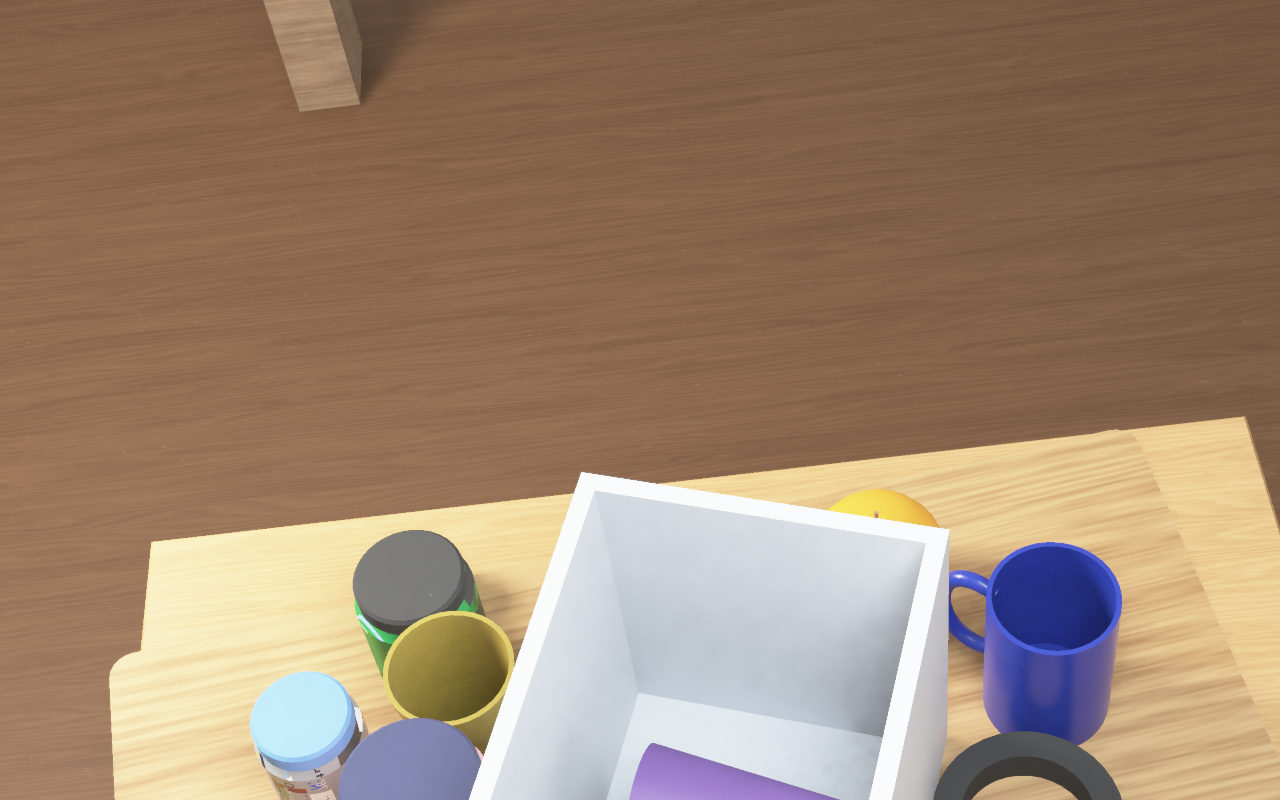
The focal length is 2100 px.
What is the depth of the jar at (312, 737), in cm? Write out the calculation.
Actual size ≈ 6.3 cm
Endpoints: (261, 763), (361, 713)
Size in the image = √((361 − 261)² + (763 − 713)²) = 112 px
Distance from the camera = focal length × actual size ÷ size in the image = 2100 × 6.3 ÷ 112 = 118.1 cm
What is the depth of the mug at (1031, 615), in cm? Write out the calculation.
Actual size ≈ 11.4 cm
Endpoints: (1017, 730), (1041, 543)
Size in the image = √((1041 − 1017)² + (730 − 543)²) = 189 px
Distance from the camera = focal length × actual size ÷ size in the image = 2100 × 11.4 ÷ 189 = 126.7 cm
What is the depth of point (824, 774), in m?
1.25
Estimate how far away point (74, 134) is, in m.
2.88
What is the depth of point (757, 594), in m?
1.17
